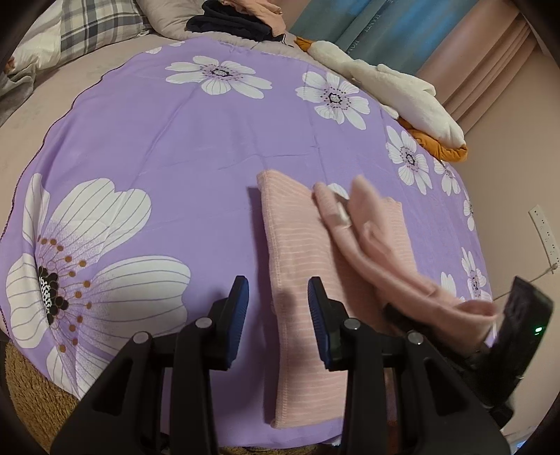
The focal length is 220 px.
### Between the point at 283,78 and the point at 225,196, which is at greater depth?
the point at 283,78

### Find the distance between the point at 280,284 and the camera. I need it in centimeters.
15.3 centimeters

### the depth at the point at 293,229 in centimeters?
18.3 centimeters

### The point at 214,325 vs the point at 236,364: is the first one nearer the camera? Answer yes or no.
yes

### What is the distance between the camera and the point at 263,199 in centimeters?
19.1 centimeters

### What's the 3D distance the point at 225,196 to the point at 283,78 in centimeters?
46.9 centimeters

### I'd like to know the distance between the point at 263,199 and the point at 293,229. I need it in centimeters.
3.9 centimeters

